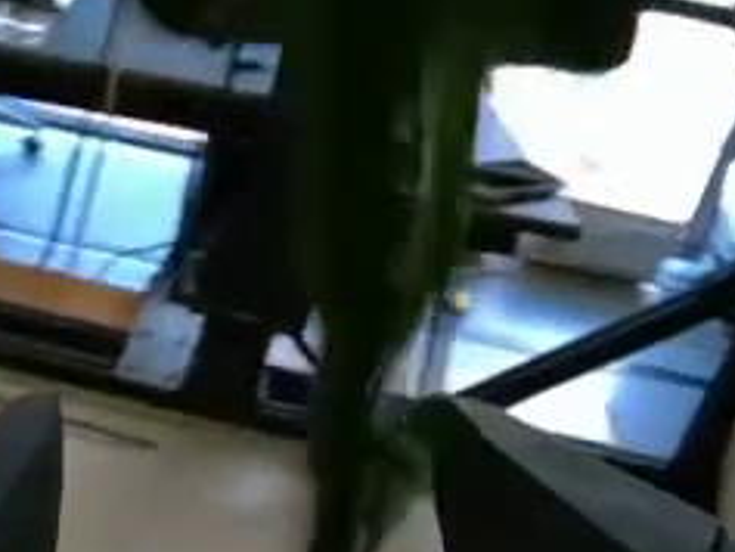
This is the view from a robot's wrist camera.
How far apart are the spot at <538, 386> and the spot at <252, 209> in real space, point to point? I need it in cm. 25.5 cm.
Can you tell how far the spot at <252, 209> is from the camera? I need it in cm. 79.2 cm.
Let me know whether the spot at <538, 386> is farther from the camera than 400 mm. Yes.
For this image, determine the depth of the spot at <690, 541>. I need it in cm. 7.8 cm.
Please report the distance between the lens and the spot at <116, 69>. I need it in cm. 106.1 cm.
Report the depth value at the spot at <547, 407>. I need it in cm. 89.5 cm.
